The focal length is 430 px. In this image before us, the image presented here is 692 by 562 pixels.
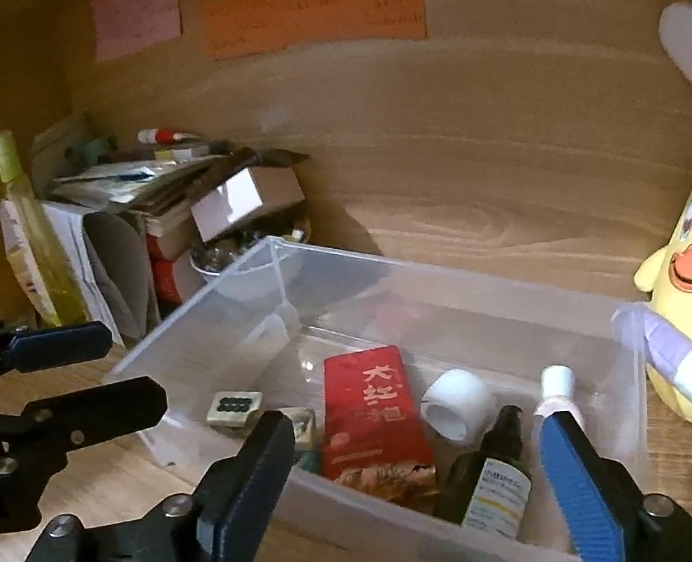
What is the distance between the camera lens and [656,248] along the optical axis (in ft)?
0.919

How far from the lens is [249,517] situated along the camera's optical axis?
0.078 metres

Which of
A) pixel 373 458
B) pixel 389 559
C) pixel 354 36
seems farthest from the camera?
pixel 354 36

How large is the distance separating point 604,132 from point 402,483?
0.271 meters

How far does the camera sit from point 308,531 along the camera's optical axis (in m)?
0.199

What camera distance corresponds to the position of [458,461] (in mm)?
187

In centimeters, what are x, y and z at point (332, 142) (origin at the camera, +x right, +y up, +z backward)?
(-1.4, 11.9, -35.8)

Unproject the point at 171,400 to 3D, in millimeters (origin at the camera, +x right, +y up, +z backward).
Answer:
(-110, -70, -244)

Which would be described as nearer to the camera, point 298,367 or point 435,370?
point 435,370

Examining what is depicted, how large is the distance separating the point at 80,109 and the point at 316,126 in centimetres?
35.6

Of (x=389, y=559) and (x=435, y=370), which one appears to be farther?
(x=435, y=370)

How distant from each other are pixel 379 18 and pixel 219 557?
0.337 m

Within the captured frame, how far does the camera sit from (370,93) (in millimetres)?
323

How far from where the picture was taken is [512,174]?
12.15 inches

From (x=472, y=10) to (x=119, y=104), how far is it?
0.394 metres

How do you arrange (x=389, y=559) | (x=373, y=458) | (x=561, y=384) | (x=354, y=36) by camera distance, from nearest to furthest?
(x=389, y=559) → (x=373, y=458) → (x=561, y=384) → (x=354, y=36)

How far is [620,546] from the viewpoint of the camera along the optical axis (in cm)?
5.3

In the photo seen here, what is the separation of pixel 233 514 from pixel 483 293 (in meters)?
0.211

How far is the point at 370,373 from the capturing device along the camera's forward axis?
0.282m

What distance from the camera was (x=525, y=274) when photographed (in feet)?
1.130

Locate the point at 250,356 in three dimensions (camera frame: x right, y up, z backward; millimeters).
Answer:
(-70, -53, -307)

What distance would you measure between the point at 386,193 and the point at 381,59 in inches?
4.54

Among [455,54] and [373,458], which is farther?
[455,54]
